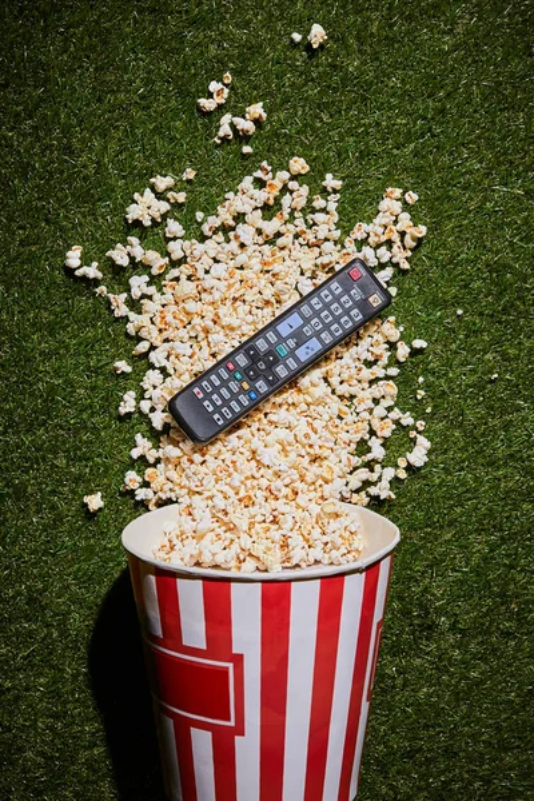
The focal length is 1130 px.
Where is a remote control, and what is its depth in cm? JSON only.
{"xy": [278, 353], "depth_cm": 91.1}
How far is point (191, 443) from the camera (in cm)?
93.5
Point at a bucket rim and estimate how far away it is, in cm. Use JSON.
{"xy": [266, 574], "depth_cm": 77.1}
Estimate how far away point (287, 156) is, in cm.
95.5
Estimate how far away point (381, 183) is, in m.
0.958
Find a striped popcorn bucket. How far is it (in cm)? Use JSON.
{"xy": [262, 668], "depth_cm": 79.6}
